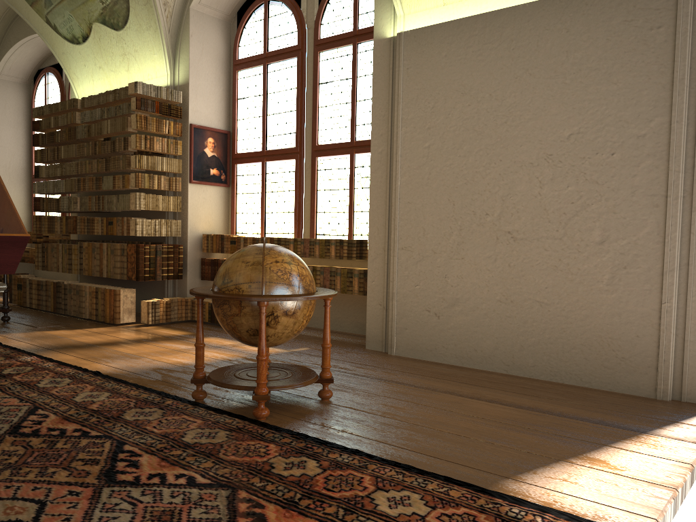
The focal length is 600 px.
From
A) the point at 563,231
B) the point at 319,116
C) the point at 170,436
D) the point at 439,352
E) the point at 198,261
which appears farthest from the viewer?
the point at 198,261

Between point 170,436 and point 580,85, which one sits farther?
point 580,85

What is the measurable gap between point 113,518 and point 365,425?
83.4 inches

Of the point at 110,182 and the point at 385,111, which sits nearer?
the point at 385,111

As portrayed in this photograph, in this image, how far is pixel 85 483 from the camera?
11.2 ft

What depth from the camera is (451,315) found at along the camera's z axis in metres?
7.06

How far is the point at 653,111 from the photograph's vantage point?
5657 millimetres

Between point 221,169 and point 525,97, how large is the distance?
6002mm

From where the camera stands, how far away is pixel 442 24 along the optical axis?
23.0 feet

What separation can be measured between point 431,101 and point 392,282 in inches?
87.9

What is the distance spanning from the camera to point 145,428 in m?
4.40

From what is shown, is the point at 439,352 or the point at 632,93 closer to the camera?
the point at 632,93

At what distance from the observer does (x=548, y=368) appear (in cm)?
635

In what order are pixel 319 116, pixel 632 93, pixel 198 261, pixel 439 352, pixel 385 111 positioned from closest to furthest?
pixel 632 93 → pixel 439 352 → pixel 385 111 → pixel 319 116 → pixel 198 261

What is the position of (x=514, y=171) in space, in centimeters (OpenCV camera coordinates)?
(181, -110, 652)

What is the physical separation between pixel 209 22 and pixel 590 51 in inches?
270

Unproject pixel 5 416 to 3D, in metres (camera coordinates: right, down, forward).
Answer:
(-2.63, 1.10, 4.63)

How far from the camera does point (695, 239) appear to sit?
5.55 meters

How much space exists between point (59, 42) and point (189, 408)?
9.82 m

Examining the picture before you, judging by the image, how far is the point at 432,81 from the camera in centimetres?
712

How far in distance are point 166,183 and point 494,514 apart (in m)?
8.19

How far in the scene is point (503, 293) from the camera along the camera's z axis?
21.8 feet

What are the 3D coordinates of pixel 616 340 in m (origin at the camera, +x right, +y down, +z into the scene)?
(2.64, 0.66, 5.93)
